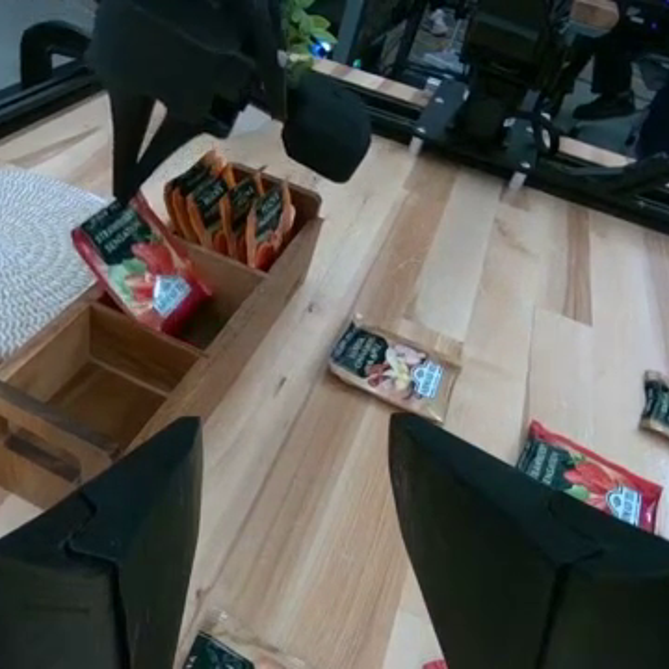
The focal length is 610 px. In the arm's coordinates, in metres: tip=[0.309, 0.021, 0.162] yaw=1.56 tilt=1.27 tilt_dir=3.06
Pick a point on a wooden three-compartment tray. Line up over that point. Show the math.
Wooden three-compartment tray: at (103, 380)
Going straight down, the gripper lands: below the image
Error right in the image ≈ -0.058 m
Error up in the image ≈ 0.166 m
Image right, in the arm's axes = (cos(yaw), sin(yaw)) = (cos(1.56), sin(1.56)) = (0.011, 1.000)
Image up, in the arm's axes = (-sin(yaw), cos(yaw)) = (-1.000, 0.011)
Move = error right · image right + error up · image up = -0.058 · (0.011, 1.000) + 0.166 · (-1.000, 0.011) = (-0.167, -0.056) m
Target = tip + move = (0.309, 0.021) + (-0.167, -0.056) = (0.142, -0.035) m
Length of the move = √((-0.167)² + (-0.056)²) = 0.176 m
Lined up to begin with (within 0.02 m)? 0.176 ≥ 0.02, so no
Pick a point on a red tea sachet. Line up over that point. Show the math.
Red tea sachet: at (558, 461)
Going straight down, the gripper lands: below the image
Error right in the image ≈ 0.199 m
Error up in the image ≈ 0.152 m
Image right, in the arm's axes = (cos(yaw), sin(yaw)) = (cos(1.56), sin(1.56)) = (0.011, 1.000)
Image up, in the arm's axes = (-sin(yaw), cos(yaw)) = (-1.000, 0.011)
Move = error right · image right + error up · image up = 0.199 · (0.011, 1.000) + 0.152 · (-1.000, 0.011) = (-0.150, 0.201) m
Target = tip + move = (0.309, 0.021) + (-0.150, 0.201) = (0.159, 0.222) m
Length of the move = √((-0.150)² + 0.201²) = 0.251 m
Lined up to begin with (within 0.02 m)? 0.251 ≥ 0.02, so no
